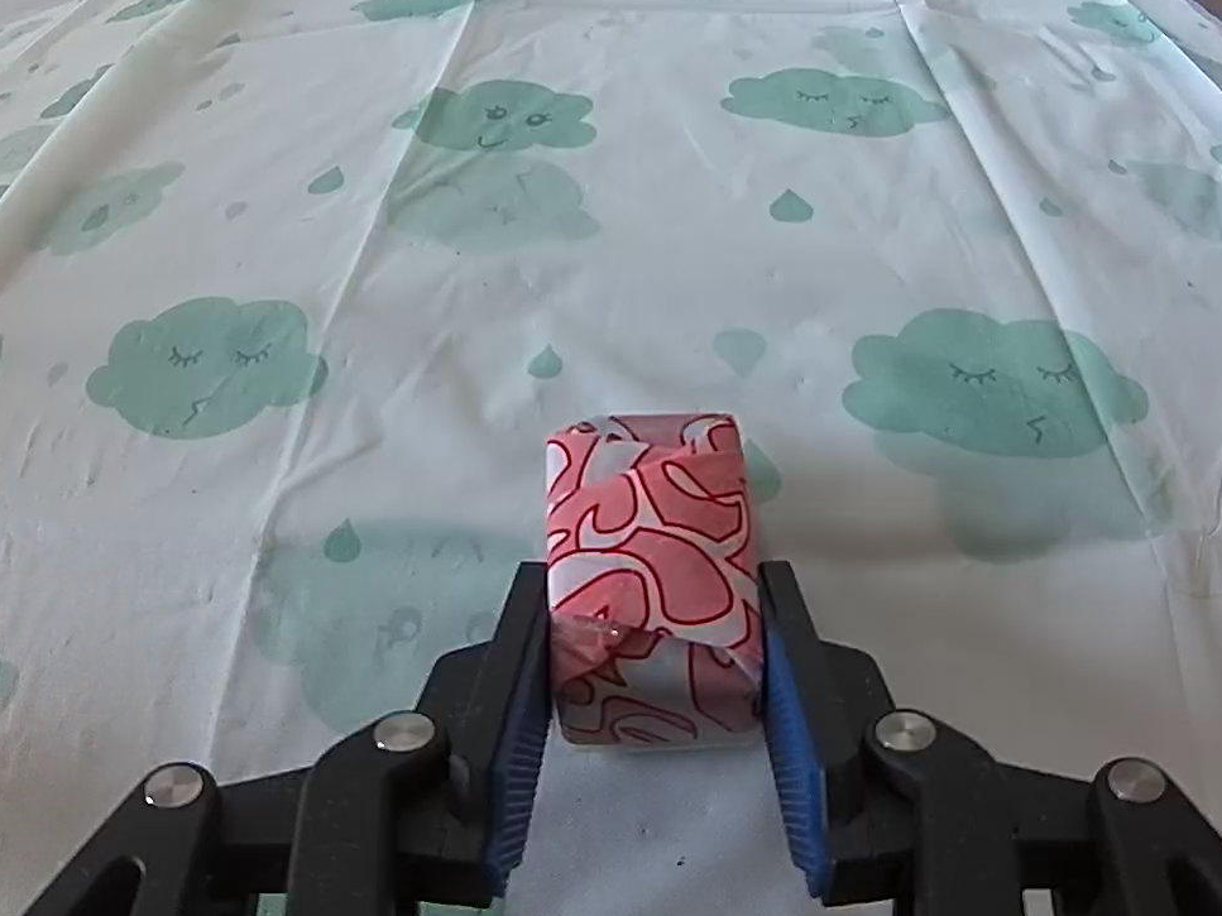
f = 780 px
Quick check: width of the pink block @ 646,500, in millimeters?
29
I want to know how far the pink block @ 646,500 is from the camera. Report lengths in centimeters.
11.4
